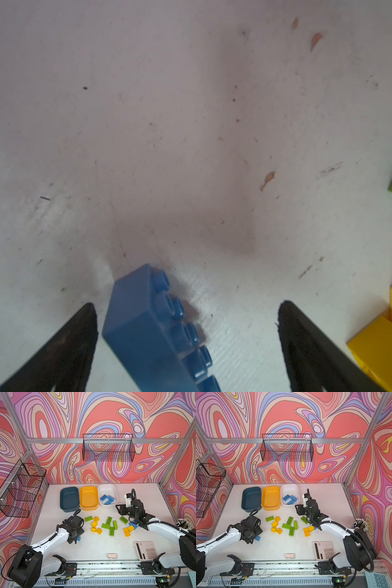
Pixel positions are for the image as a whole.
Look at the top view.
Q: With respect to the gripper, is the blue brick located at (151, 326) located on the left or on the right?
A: With respect to the fingers, the blue brick located at (151, 326) is located on the left.
